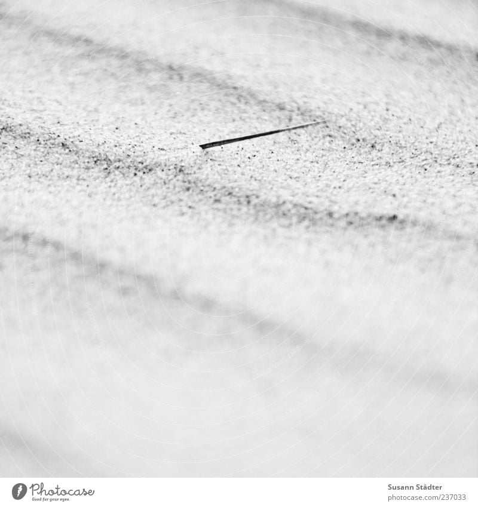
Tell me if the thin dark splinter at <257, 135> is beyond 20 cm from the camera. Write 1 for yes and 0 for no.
1
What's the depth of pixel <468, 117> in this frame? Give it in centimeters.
38.4 cm
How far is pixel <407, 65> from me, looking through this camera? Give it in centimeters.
38.9 cm
